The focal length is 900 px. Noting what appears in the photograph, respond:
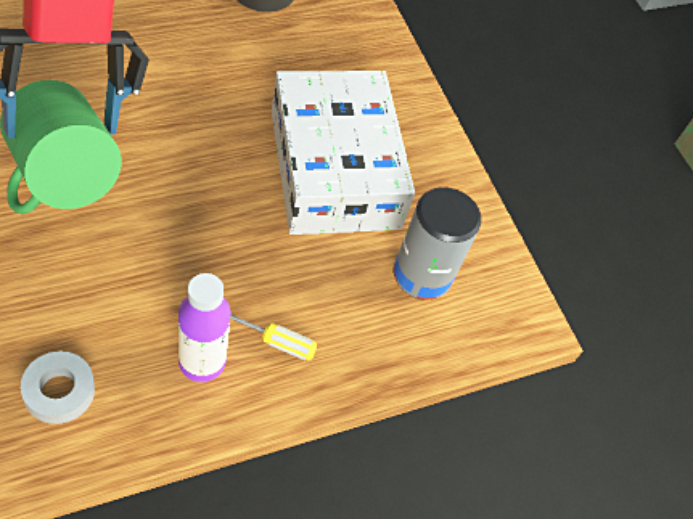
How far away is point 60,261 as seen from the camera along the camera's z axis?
3.022 feet

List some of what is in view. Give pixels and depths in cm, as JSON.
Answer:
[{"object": "can", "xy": [436, 243], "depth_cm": 87.2}, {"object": "mug", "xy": [60, 148], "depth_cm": 78.9}, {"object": "screwdriver", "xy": [285, 339], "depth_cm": 89.1}, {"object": "box", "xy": [340, 151], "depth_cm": 96.4}]

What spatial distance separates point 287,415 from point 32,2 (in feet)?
1.434

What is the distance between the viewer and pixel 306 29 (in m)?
1.155

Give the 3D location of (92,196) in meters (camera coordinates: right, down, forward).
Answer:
(-0.237, -0.059, 0.835)

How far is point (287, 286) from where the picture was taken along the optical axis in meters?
0.947

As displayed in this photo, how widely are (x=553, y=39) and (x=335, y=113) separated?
167.9 centimetres

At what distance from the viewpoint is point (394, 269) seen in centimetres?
96.7

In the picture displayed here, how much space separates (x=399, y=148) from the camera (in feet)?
3.214

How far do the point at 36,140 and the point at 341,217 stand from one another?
332mm

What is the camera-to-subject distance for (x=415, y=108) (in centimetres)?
111.2

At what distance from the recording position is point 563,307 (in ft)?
6.636

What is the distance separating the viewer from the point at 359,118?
994 mm

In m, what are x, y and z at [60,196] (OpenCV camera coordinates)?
(-0.262, -0.057, 0.818)

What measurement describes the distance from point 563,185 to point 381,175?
1359 mm
